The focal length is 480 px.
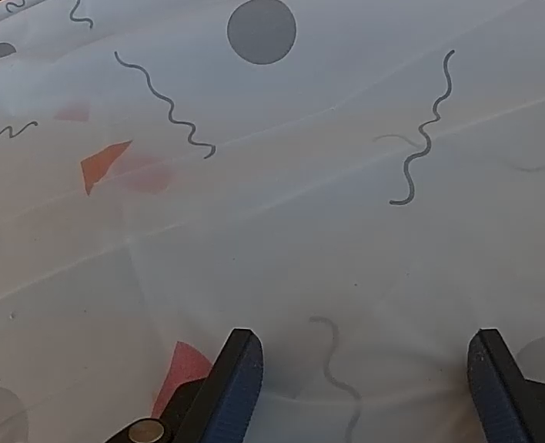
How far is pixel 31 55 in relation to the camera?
253 millimetres

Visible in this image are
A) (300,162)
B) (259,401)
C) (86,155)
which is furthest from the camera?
(86,155)

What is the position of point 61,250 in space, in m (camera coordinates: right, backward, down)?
(-0.078, -0.162, 0.010)

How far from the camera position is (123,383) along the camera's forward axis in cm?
12.5

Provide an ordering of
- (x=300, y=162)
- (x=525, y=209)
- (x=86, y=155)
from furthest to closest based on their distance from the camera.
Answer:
(x=86, y=155) > (x=300, y=162) > (x=525, y=209)

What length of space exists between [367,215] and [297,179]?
0.030 metres

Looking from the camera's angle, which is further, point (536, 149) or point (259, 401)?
point (536, 149)

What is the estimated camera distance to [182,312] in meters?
0.138

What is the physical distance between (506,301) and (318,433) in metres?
0.065

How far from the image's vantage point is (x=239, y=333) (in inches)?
4.58

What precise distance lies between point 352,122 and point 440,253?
2.76 inches

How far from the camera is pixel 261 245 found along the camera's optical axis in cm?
15.1

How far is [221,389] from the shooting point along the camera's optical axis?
94mm

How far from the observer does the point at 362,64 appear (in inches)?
7.63

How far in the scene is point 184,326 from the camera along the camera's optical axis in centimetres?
13.5

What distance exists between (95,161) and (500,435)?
0.182m

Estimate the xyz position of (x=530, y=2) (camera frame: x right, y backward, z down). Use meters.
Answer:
(0.108, -0.168, -0.096)

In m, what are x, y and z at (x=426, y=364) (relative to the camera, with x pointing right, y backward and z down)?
(0.039, -0.115, 0.038)

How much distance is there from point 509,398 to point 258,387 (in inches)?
2.35

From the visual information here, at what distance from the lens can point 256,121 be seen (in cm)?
19.7

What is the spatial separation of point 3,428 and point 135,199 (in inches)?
3.75

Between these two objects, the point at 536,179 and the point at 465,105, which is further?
the point at 465,105

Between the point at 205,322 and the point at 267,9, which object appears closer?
the point at 205,322
